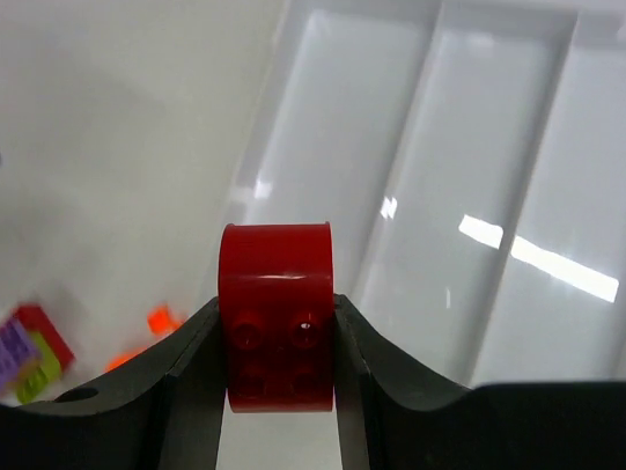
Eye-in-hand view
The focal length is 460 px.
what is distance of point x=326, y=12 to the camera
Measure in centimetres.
I'd say 35.9 centimetres.

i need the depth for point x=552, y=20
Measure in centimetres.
Estimated at 31.8 centimetres.

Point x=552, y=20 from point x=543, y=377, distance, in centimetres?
About 23.8 centimetres, straight-line.

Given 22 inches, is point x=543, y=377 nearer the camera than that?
Yep

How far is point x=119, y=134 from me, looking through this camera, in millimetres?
Depth: 392 millimetres.

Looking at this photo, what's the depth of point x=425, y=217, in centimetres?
Roughly 31.5 centimetres.

